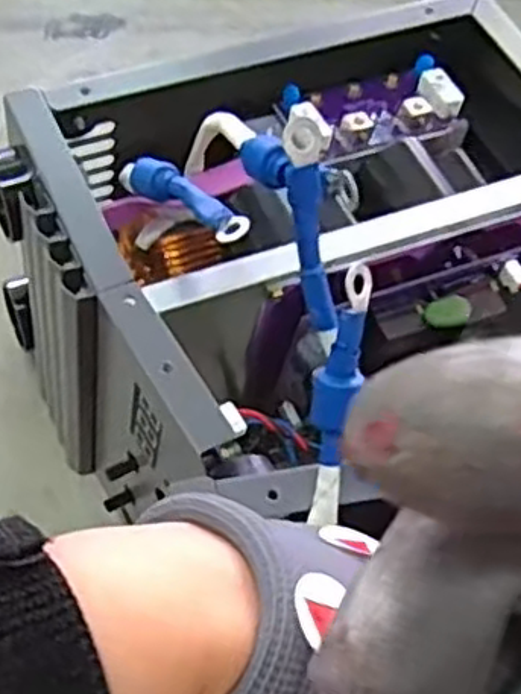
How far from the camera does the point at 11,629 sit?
155mm

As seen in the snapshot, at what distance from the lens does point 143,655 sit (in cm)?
16.5

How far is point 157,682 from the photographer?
0.164 metres

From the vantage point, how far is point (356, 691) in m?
0.102

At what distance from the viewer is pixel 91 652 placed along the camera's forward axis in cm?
15.7

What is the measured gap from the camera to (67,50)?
0.598m

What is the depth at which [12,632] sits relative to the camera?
15.4 centimetres

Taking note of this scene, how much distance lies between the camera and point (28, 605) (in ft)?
0.522

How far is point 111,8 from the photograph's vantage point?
0.619 m
